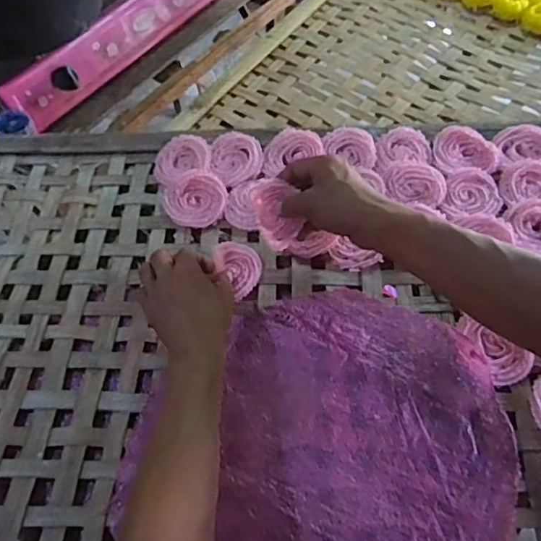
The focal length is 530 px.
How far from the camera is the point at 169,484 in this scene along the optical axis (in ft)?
1.170

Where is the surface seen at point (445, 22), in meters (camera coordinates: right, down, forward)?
(0.267, -0.376, 0.826)

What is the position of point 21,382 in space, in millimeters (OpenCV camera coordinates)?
(-253, 116, 539)

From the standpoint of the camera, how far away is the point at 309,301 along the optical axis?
55.7 cm

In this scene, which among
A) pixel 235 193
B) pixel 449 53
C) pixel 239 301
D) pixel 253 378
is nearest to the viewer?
pixel 253 378

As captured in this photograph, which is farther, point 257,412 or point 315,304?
point 315,304

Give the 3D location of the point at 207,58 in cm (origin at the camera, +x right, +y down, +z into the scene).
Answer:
(-14.8, -49.5, 129.5)

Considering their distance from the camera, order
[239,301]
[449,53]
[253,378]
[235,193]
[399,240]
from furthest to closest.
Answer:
1. [449,53]
2. [235,193]
3. [239,301]
4. [253,378]
5. [399,240]

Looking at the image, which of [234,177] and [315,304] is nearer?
[315,304]

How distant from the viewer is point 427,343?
1.679 feet

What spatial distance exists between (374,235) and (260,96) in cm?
38.7

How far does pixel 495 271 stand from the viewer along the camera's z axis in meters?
0.406

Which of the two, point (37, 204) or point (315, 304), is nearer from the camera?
point (315, 304)

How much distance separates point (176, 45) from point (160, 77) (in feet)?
0.265

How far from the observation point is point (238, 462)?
0.467 meters

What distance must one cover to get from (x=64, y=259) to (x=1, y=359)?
134 mm

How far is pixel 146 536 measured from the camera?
32.5cm

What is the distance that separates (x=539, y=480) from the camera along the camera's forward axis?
0.434 m

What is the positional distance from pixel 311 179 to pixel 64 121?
784 mm

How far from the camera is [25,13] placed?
977mm

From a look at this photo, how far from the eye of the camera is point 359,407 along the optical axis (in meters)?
0.486

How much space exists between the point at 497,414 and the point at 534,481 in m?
0.063

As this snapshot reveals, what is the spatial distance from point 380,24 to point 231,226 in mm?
436
